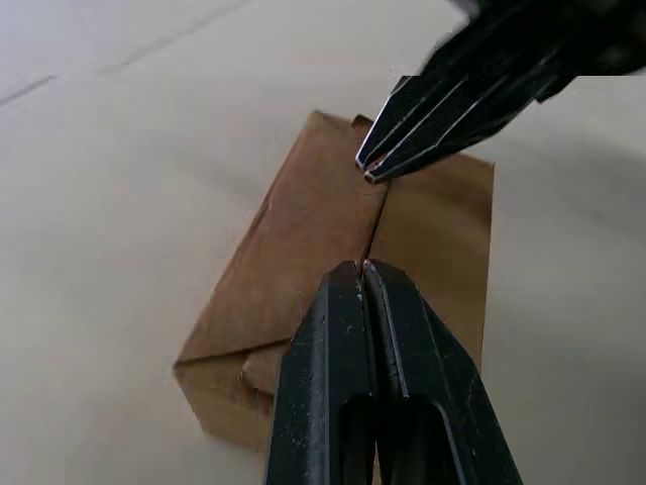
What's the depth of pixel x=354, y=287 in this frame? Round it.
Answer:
8 centimeters
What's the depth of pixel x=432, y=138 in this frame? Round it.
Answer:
11 centimeters
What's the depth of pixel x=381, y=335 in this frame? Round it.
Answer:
7 centimeters
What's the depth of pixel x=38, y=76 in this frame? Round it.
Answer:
22 centimeters
